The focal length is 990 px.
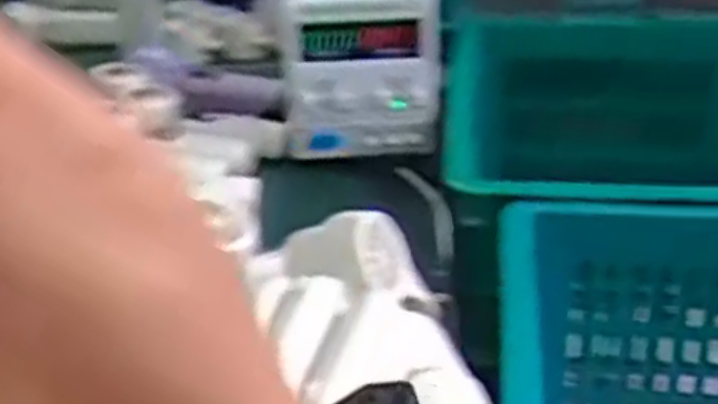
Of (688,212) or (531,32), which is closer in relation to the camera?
(688,212)

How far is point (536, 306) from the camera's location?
727 mm

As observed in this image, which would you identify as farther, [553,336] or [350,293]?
[553,336]

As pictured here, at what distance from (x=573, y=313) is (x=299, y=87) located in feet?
0.98

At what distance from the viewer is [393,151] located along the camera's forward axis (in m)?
0.86

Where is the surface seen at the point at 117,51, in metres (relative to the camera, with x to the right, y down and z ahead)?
(-0.307, -0.191, 1.242)

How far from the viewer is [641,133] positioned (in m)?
1.09

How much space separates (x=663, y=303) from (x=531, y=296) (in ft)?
0.31

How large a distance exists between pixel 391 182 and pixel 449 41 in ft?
0.74

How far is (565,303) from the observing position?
0.72 m

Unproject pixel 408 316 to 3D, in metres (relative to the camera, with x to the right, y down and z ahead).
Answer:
(0.027, 0.062, 0.540)

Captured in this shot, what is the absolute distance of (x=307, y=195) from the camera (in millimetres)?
897

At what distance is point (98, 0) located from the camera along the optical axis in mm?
1388

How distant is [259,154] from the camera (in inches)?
34.82

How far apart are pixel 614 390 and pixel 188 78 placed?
492 mm

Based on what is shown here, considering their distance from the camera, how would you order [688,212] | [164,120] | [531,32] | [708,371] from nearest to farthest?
[688,212]
[708,371]
[164,120]
[531,32]

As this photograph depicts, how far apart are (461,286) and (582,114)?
0.39 meters

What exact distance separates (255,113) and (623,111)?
1.316ft

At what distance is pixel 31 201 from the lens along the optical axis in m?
0.16

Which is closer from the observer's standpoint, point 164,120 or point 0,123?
point 0,123

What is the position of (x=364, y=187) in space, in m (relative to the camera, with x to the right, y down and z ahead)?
(0.005, -0.014, 0.893)

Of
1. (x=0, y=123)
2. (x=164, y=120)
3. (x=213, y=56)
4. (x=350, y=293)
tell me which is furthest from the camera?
(x=213, y=56)

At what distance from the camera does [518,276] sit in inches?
27.93
